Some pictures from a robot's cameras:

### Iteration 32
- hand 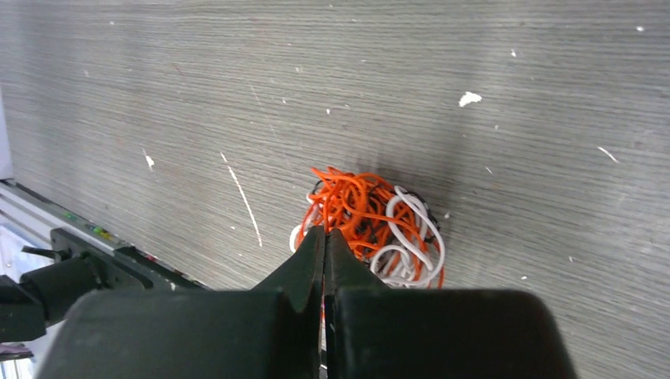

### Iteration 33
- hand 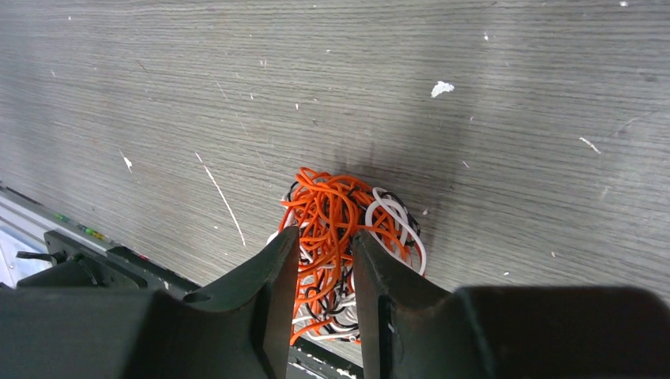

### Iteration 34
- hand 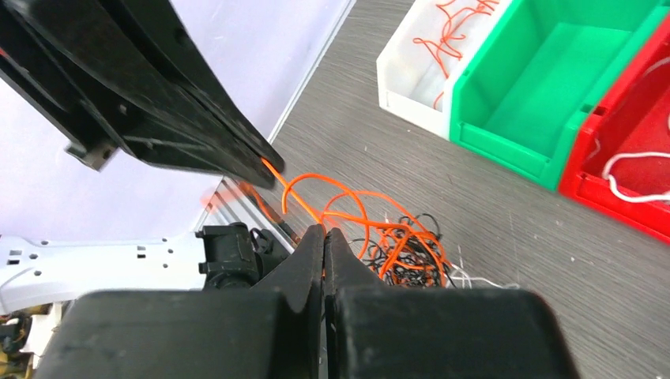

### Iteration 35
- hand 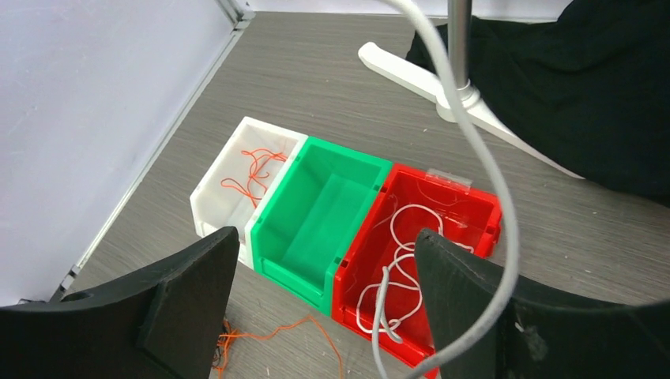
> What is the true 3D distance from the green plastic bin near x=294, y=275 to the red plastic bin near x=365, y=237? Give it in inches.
4.1 inches
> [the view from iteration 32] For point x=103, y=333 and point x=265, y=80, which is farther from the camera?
point x=265, y=80
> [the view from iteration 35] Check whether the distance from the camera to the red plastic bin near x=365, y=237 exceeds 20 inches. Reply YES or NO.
NO
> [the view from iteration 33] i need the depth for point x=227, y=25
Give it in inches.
8.2 inches
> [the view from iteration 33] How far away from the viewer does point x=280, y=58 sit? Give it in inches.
7.8 inches
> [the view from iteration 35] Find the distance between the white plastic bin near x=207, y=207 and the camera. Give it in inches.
18.9 inches
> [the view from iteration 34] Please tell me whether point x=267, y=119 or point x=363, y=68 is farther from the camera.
point x=267, y=119
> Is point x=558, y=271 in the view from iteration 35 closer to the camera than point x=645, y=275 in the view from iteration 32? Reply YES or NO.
NO
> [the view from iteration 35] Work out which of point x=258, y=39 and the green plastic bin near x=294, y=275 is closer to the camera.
the green plastic bin near x=294, y=275
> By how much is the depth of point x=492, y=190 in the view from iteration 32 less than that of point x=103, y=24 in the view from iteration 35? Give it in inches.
16.7 inches
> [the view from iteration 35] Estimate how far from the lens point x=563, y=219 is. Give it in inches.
14.3 inches
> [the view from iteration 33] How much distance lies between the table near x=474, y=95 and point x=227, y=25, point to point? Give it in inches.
6.0 inches
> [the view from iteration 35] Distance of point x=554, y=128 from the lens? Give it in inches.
14.8 inches
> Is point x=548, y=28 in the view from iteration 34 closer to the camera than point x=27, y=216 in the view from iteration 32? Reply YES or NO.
YES
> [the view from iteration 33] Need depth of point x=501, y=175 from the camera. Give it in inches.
6.2 inches
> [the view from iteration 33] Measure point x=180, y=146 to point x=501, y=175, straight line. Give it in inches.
8.9 inches
